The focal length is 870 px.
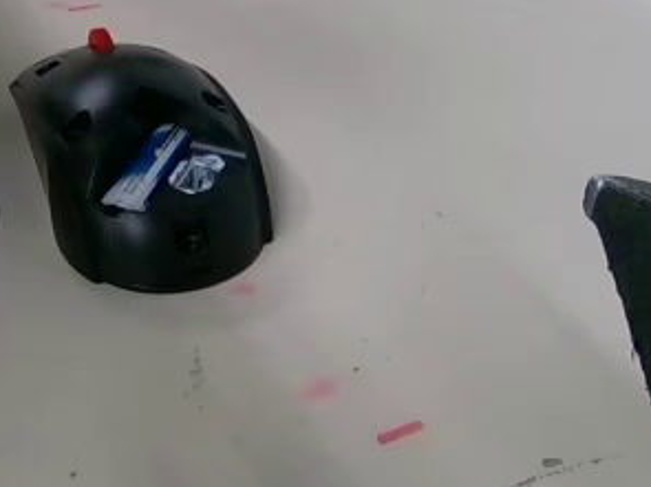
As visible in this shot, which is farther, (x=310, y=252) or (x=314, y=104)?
(x=314, y=104)

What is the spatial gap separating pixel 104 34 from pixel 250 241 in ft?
0.289

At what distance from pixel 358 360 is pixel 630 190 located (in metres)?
0.119

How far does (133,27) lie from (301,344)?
0.174m

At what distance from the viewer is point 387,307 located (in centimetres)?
22.8

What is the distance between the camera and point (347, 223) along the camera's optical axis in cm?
25.2

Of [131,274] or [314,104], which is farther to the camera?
[314,104]

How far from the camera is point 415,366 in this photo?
8.37 inches

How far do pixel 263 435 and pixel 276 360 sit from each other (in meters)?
0.022

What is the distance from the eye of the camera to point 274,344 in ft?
0.698

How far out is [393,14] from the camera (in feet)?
1.185

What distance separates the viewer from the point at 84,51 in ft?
0.861

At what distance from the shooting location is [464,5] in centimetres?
37.6

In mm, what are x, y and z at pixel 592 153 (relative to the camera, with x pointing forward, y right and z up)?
(292, 86, 30)

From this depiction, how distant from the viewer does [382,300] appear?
0.229m

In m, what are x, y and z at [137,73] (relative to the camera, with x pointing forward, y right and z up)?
(0.242, -0.054, 0.049)

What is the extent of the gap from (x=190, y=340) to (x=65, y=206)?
50 millimetres

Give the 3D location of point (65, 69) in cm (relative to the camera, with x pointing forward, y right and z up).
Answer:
(25.1, -7.8, 5.2)

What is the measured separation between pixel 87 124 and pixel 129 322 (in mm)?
56

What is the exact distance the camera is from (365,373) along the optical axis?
210 mm
